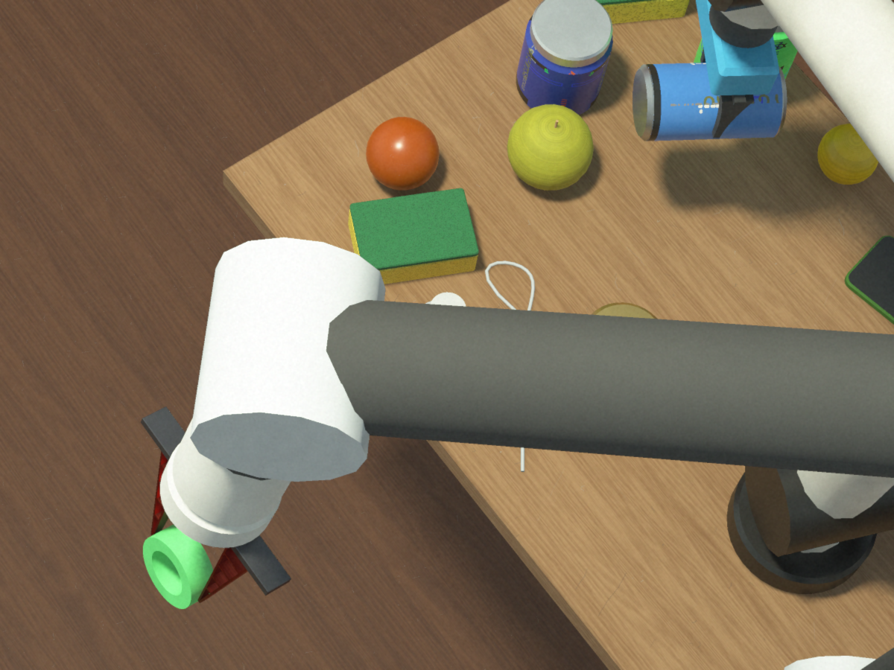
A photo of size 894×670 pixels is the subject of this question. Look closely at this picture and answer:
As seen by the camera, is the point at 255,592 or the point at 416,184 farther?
the point at 255,592

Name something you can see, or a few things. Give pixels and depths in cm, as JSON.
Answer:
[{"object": "sponge", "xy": [415, 235], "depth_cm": 180.9}]

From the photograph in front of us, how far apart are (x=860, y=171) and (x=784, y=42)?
0.144m

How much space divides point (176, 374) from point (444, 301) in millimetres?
1085

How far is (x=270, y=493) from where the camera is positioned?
1.169m

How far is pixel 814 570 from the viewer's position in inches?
67.20

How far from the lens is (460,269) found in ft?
5.998

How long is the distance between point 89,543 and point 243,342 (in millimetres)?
1580

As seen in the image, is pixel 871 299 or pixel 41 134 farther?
pixel 41 134

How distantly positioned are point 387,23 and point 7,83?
0.552 metres

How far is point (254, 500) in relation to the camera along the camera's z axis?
117.0cm

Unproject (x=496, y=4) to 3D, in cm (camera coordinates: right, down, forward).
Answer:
(7.3, -48.8, 299.2)

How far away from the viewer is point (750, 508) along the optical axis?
1.709 m

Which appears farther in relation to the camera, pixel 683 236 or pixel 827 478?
pixel 683 236

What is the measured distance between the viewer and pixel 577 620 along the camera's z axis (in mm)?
1719

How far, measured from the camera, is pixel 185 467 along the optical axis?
46.28 inches

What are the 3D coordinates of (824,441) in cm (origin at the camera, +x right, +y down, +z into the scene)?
(18.8, 5.3, 101.3)

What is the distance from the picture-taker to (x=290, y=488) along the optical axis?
8.662ft
